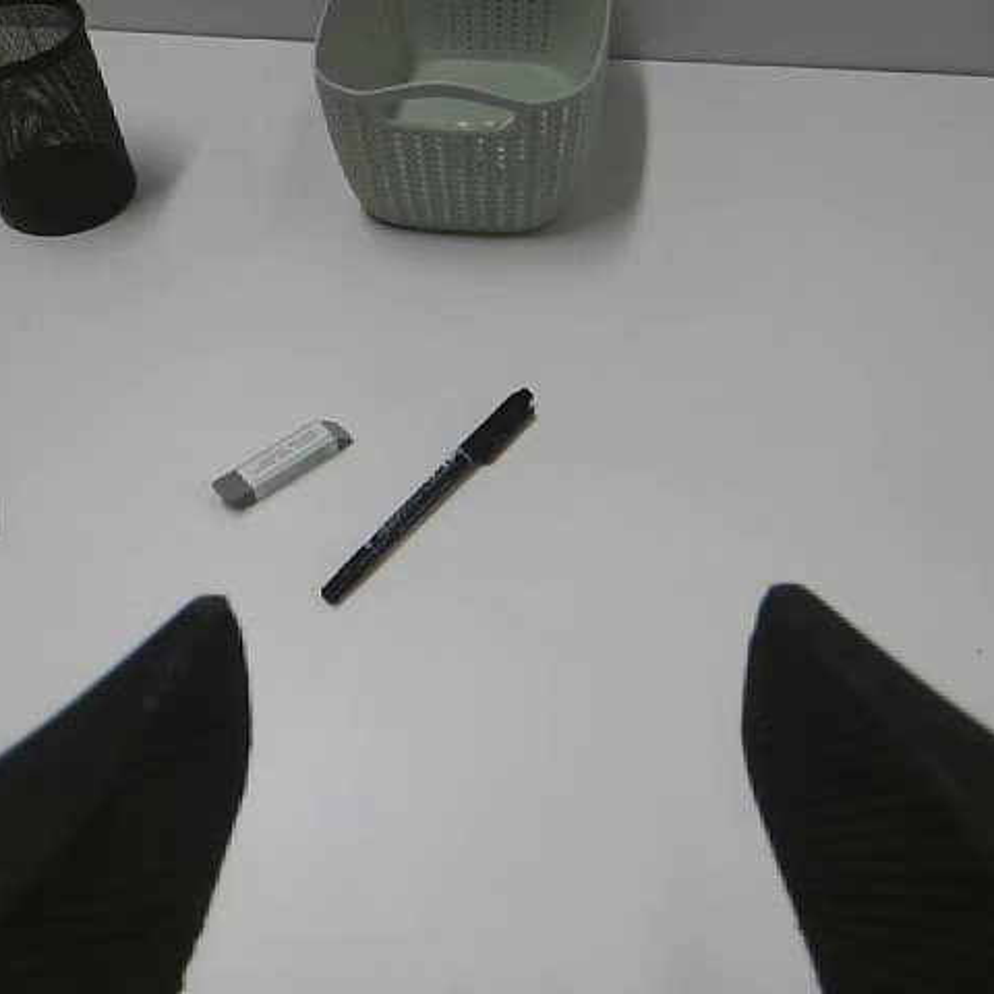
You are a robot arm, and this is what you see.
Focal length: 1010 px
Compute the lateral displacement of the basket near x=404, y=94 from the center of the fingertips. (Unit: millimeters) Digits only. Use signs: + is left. +39
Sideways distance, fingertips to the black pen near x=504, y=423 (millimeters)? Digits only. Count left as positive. -7
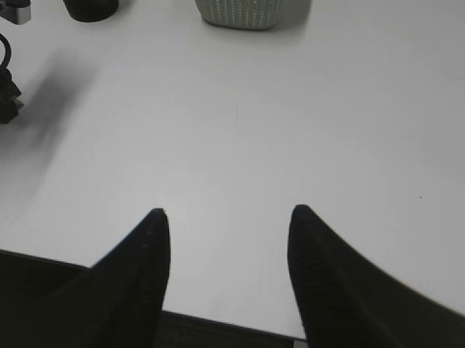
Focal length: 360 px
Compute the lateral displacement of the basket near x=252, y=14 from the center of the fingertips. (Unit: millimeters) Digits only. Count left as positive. -38
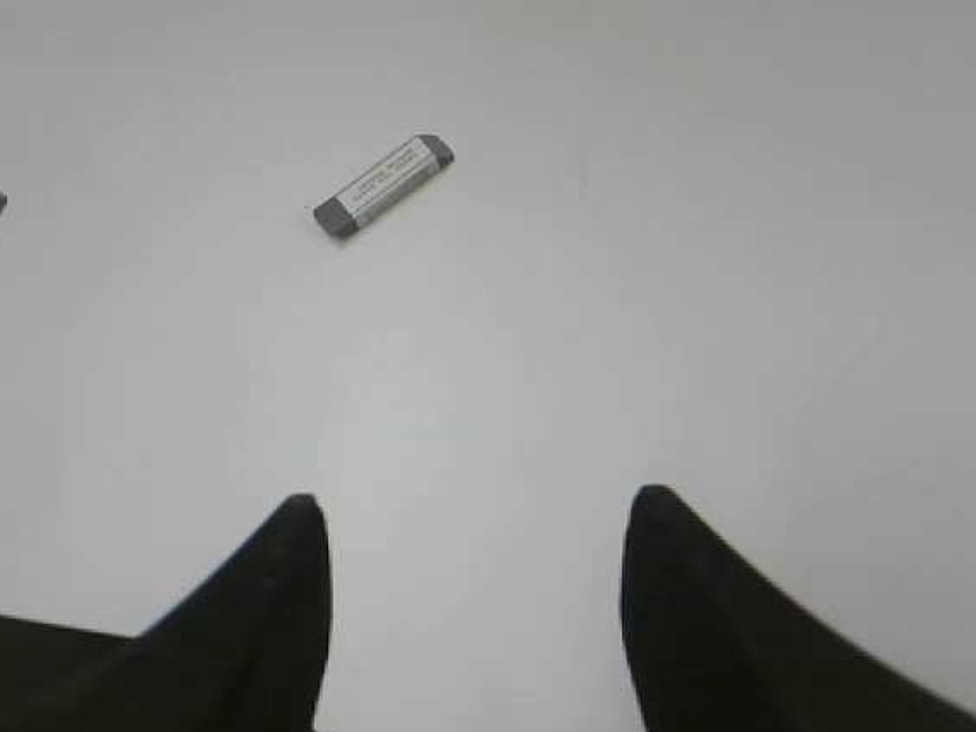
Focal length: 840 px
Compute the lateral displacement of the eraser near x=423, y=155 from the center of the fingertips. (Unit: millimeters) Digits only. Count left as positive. +18
